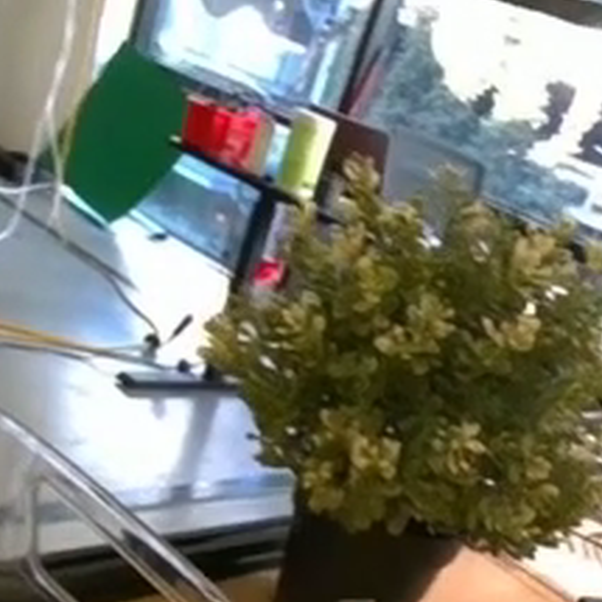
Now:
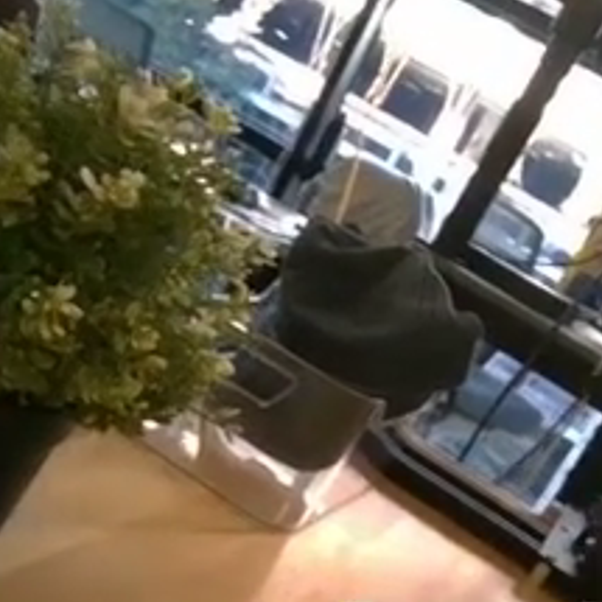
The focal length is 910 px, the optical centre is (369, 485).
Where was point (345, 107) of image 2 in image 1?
out of view
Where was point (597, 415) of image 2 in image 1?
out of view
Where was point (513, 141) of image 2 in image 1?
out of view
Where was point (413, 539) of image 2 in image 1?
out of view
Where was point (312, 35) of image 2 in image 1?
out of view
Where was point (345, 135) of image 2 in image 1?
out of view
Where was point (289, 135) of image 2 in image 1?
out of view
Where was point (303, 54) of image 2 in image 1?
out of view
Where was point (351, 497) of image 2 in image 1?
out of view
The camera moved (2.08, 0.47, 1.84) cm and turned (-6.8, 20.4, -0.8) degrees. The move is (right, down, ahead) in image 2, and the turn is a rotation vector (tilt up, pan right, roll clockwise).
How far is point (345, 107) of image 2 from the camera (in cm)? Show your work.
In image 1: out of view, so can't triangulate
Estimated depth ≈ 323.4 cm
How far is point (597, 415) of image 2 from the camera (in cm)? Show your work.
In image 1: out of view, so can't triangulate
Estimated depth ≈ 115.0 cm
